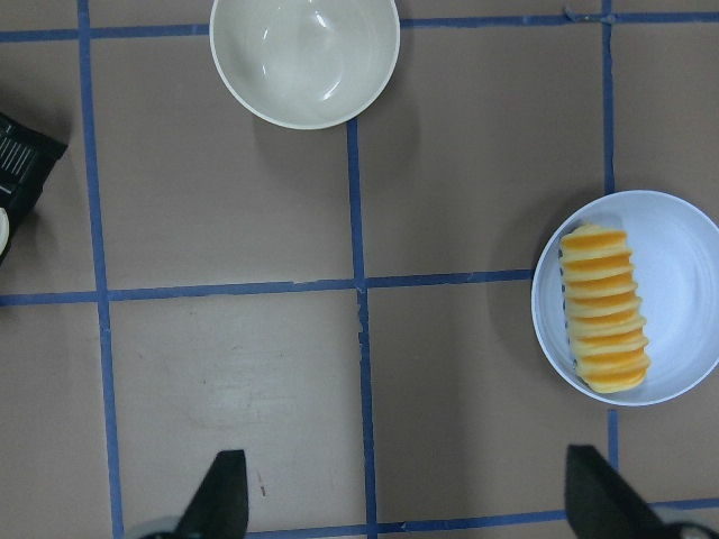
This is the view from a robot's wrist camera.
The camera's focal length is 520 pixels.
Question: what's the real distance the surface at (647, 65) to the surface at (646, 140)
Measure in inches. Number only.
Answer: 2.8

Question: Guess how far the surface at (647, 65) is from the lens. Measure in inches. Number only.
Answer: 19.5

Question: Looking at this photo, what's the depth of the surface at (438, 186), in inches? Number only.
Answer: 19.4

